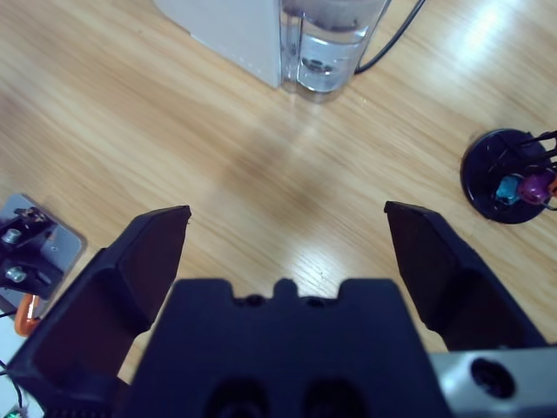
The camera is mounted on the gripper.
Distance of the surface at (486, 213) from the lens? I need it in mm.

292

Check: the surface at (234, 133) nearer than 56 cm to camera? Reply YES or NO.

YES

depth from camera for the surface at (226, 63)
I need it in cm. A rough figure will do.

31

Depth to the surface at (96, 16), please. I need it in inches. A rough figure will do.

12

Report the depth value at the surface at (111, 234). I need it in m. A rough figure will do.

0.30

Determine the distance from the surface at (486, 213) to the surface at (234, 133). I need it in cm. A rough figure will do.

30

